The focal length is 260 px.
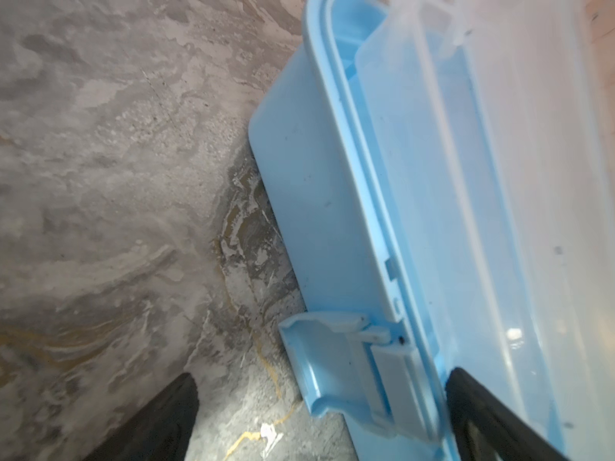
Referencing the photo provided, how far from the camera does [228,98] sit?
0.464ft

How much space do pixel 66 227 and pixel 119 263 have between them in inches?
0.77

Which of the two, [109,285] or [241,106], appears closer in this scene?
[109,285]

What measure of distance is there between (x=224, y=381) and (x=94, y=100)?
121mm

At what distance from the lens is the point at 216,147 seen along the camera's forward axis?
0.13 m

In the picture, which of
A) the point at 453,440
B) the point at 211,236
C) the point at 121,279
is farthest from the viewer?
the point at 211,236

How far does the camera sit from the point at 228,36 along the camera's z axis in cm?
14.8

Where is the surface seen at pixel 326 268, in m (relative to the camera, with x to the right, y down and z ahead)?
(0.009, 0.017, 0.119)

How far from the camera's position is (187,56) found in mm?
133

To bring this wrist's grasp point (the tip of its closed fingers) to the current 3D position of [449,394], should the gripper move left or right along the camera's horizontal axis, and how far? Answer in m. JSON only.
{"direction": "right", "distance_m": 0.046}

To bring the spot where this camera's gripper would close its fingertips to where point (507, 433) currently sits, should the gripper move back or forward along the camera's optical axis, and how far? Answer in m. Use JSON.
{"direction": "back", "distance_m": 0.032}

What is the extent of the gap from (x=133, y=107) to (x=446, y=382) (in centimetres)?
16.2

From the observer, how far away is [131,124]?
114 mm

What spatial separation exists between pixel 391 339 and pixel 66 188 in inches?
4.99

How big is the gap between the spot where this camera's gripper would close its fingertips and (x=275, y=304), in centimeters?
5.1

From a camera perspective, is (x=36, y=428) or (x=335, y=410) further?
(x=335, y=410)

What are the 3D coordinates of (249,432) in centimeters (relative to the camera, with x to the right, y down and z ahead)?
(-2.6, 8.7, 11.8)

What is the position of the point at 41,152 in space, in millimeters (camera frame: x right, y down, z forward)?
(-93, -26, 96)

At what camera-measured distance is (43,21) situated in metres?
0.10

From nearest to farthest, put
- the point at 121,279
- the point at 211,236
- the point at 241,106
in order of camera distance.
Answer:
1. the point at 121,279
2. the point at 211,236
3. the point at 241,106

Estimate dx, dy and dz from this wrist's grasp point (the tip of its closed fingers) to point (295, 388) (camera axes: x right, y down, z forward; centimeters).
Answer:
(-1.0, 2.5, 4.2)

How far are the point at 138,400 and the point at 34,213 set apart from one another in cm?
7.2

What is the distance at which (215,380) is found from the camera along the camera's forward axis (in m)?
0.11

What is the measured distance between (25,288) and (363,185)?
0.374 ft

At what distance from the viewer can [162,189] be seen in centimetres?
11.6

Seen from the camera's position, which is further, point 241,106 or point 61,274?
point 241,106

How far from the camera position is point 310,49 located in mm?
82
